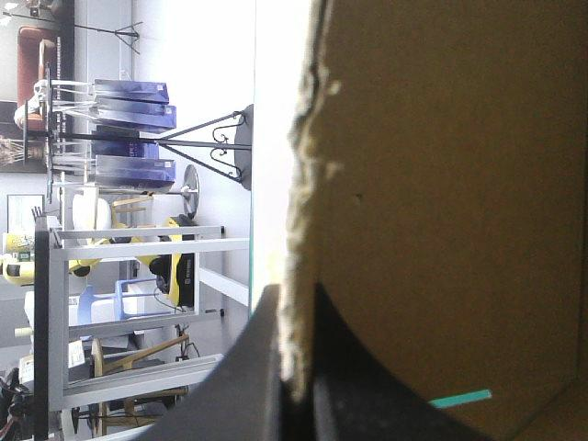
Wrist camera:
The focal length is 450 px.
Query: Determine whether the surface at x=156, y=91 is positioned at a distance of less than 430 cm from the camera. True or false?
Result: true
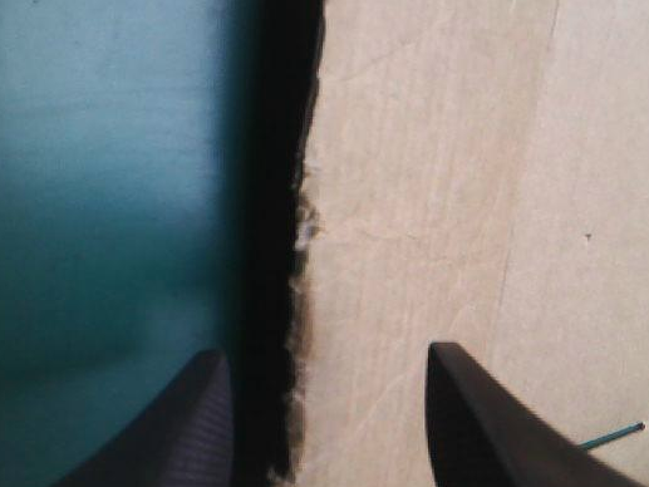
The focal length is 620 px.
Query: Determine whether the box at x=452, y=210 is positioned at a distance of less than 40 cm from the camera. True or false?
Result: true
